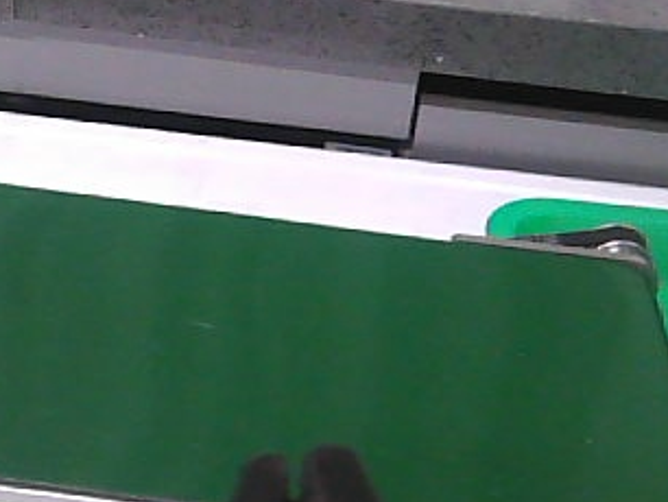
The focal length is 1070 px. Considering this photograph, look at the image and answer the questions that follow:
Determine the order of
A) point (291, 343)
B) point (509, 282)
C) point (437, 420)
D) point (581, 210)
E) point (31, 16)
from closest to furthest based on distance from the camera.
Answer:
point (437, 420), point (291, 343), point (509, 282), point (581, 210), point (31, 16)

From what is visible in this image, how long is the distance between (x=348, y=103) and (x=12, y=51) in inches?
7.48

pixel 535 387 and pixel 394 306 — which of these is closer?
pixel 535 387

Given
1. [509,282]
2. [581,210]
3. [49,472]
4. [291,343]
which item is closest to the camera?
[49,472]

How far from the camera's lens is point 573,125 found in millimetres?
609

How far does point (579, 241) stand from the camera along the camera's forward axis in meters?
0.44

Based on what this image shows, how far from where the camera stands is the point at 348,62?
0.59 meters

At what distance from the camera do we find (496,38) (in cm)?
57.1

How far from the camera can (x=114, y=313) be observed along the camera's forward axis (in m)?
0.36

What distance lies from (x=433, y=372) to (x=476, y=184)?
10.23 inches

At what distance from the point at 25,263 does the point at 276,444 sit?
0.405 ft

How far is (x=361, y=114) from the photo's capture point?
0.61 metres

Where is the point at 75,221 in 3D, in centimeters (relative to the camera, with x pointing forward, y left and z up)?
(40.7, 9.9, 1.1)

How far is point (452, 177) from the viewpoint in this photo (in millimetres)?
606

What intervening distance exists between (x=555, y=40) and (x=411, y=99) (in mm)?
84

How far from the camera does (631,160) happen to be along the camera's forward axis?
2.032ft

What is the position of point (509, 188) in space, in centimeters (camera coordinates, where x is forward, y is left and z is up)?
(60.1, -9.8, 3.5)

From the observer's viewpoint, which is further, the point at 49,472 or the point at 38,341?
the point at 38,341

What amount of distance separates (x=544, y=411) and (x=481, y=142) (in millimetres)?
295

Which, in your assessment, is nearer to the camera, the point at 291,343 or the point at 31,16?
the point at 291,343

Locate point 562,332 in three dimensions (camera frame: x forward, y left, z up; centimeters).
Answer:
(38.4, -8.0, -2.9)

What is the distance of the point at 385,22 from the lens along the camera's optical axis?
0.57 metres

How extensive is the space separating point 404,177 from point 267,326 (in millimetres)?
250
